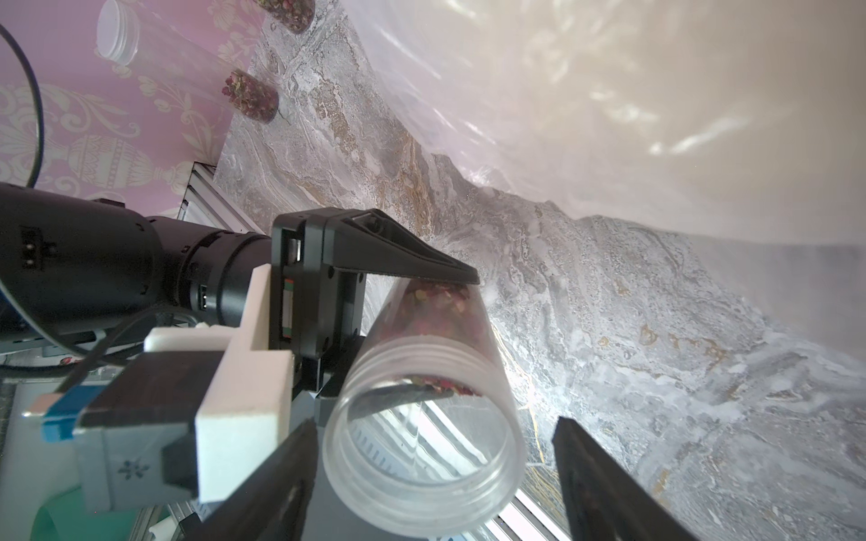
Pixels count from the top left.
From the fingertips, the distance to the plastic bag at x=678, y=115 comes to 95 millimeters.
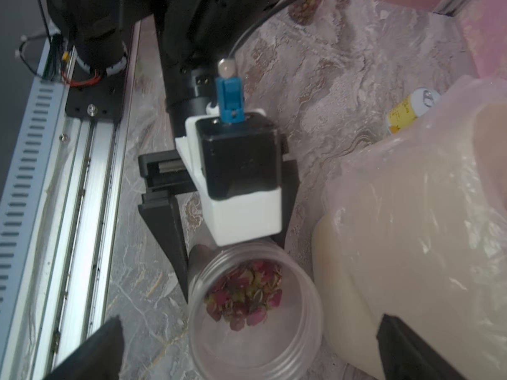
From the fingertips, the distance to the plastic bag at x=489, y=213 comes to 143 millimeters.
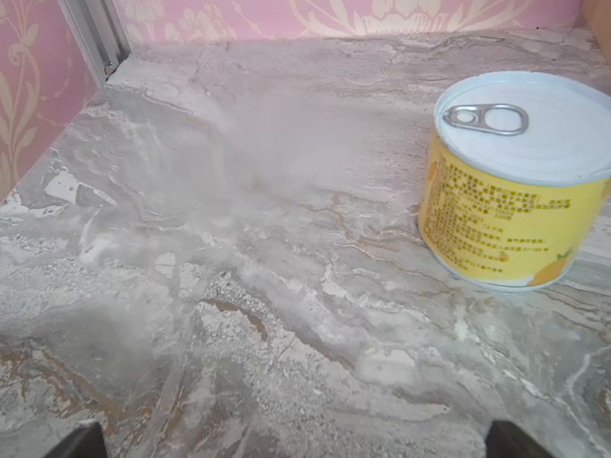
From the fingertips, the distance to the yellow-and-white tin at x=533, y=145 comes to 136 millimeters.
